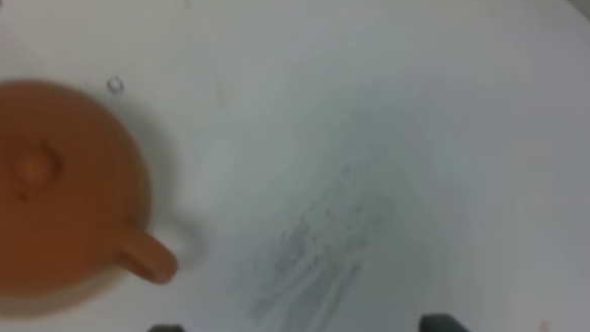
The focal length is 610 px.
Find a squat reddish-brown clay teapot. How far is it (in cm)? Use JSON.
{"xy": [49, 187], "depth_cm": 22.1}
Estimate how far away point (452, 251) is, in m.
0.368
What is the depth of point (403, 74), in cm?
38.2
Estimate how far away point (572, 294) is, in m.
0.398
